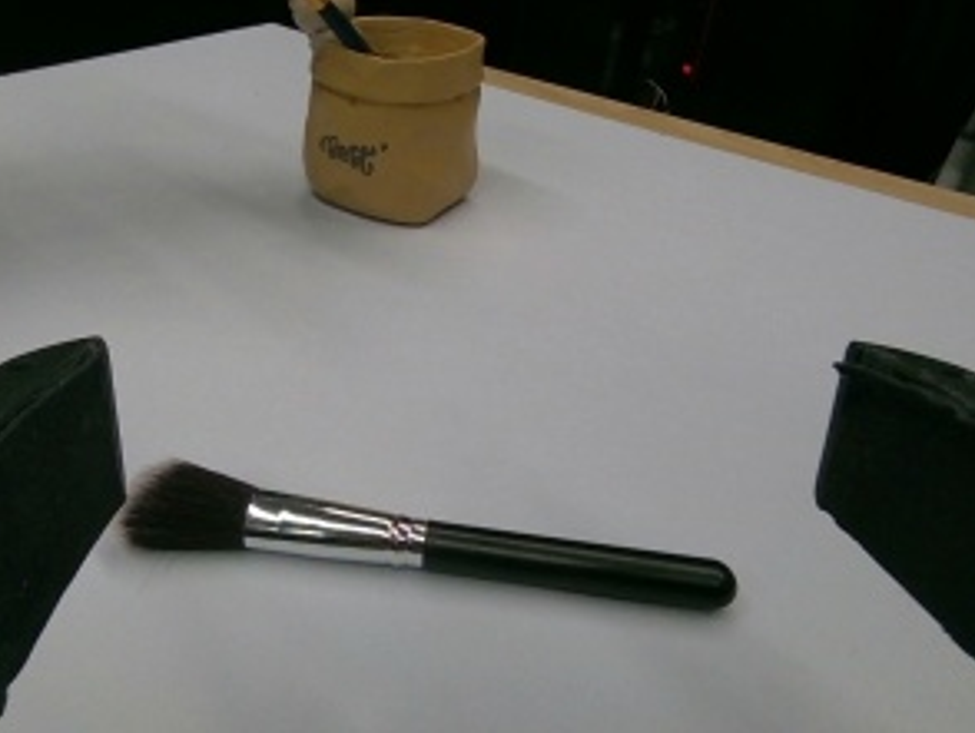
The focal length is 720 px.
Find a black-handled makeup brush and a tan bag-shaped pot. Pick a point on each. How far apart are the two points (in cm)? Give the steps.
Black-handled makeup brush: at (197, 509), depth ~ 18.0 cm
Tan bag-shaped pot: at (392, 107), depth ~ 30.5 cm
Difference in the image plane ~ 14.8 cm
Depth difference = 30.5 - 18.0 = 12.5 cm
Distance = sqrt(difference in the image plane**2 + depth difference**2) = sqrt(14.8**2 + 12.5**2) = 19.4 cm
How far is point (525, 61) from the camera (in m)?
1.53
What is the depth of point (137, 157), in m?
0.40
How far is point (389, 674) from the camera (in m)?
0.16
